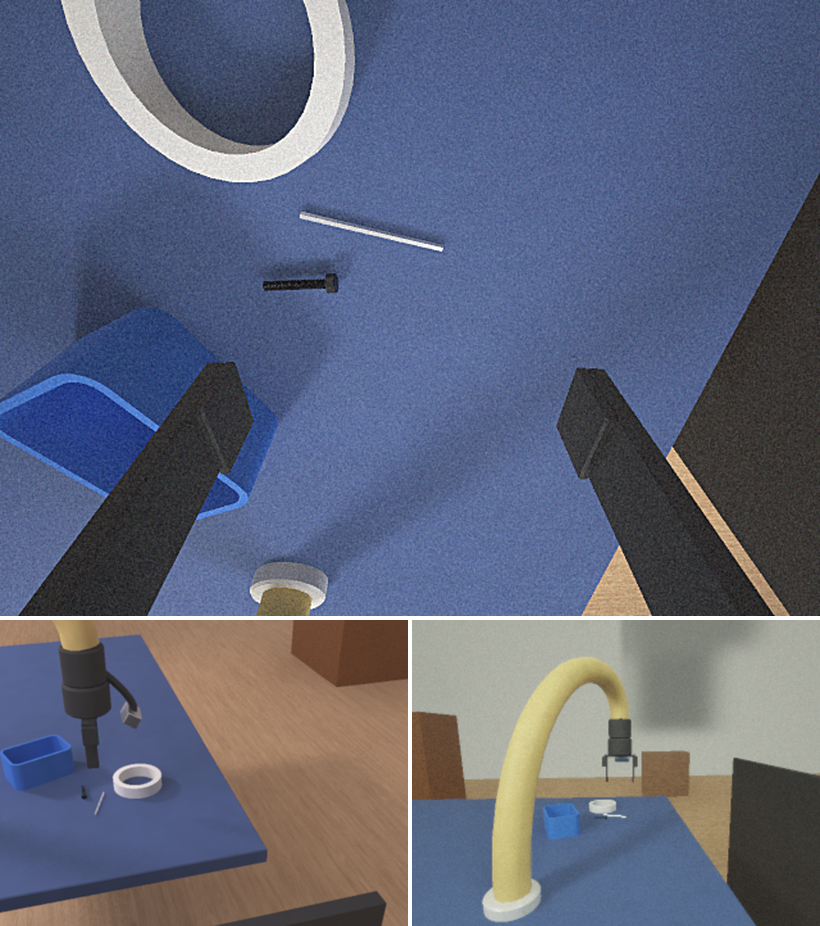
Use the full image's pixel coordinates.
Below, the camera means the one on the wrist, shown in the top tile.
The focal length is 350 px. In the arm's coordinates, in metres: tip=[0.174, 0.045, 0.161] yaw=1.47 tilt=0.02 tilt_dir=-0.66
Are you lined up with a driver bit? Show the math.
Driver bit: pixel (371, 231)
Spot straight below the gripper: (412, 226)
Gap right in the image ≈ -0.021 m
Gap up in the image ≈ -0.002 m
Image right, in the arm's axes = (cos(yaw), sin(yaw)) = (cos(1.47), sin(1.47)) = (0.101, 0.995)
Image up, in the arm's axes = (-sin(yaw), cos(yaw)) = (-0.995, 0.101)
Move = gap right × image right + gap up × image up = -0.021 × (0.101, 0.995) + (-0.002) × (-0.995, 0.101) = (0.000, -0.021) m
New position = tip + move = (0.174, 0.045) + (0.000, -0.021) = (0.174, 0.024) m
Distance to move = √(0.000² + (-0.021)²) = 0.021 m
Lined up (within 0.02 m)? 0.021 ≥ 0.02, so no
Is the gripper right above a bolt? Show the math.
Bolt: pixel (304, 283)
Spot straight below the gripper: (412, 226)
Gap right in the image ≈ -0.060 m
Gap up in the image ≈ -0.032 m
Image right, in the arm's axes = (cos(yaw), sin(yaw)) = (cos(1.47), sin(1.47)) = (0.101, 0.995)
Image up, in the arm's axes = (-sin(yaw), cos(yaw)) = (-0.995, 0.101)
Move = gap right × image right + gap up × image up = -0.060 × (0.101, 0.995) + (-0.032) × (-0.995, 0.101) = (0.026, -0.063) m
New position = tip + move = (0.174, 0.045) + (0.026, -0.063) = (0.200, -0.018) m
Distance to move = √(0.026² + (-0.063)²) = 0.068 m
Lined up (within 0.02 m)? 0.068 ≥ 0.02, so no
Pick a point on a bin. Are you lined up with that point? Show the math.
Bin: pixel (142, 384)
Spot straight below the gripper: (412, 226)
Gap right in the image ≈ -0.143 m
Gap up in the image ≈ -0.075 m
Image right, in the arm's axes = (cos(yaw), sin(yaw)) = (cos(1.47), sin(1.47)) = (0.101, 0.995)
Image up, in the arm's axes = (-sin(yaw), cos(yaw)) = (-0.995, 0.101)
Move = gap right × image right + gap up × image up = -0.143 × (0.101, 0.995) + (-0.075) × (-0.995, 0.101) = (0.060, -0.150) m
New position = tip + move = (0.174, 0.045) + (0.060, -0.150) = (0.234, -0.105) m
Distance to move = √(0.060² + (-0.150)²) = 0.162 m
Lined up (within 0.02 m)? 0.162 ≥ 0.02, so no
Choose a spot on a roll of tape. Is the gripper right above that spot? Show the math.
Roll of tape: pixel (181, 133)
Spot straight below the gripper: (412, 226)
Gap right in the image ≈ -0.096 m
Gap up in the image ≈ 0.046 m
Image right, in the arm's axes = (cos(yaw), sin(yaw)) = (cos(1.47), sin(1.47)) = (0.101, 0.995)
Image up, in the arm's axes = (-sin(yaw), cos(yaw)) = (-0.995, 0.101)
Move = gap right × image right + gap up × image up = -0.096 × (0.101, 0.995) + 0.046 × (-0.995, 0.101) = (-0.055, -0.091) m
New position = tip + move = (0.174, 0.045) + (-0.055, -0.091) = (0.119, -0.046) m
Distance to move = √((-0.055)² + (-0.091)²) = 0.106 m
Lined up (within 0.02 m)? 0.106 ≥ 0.02, so no
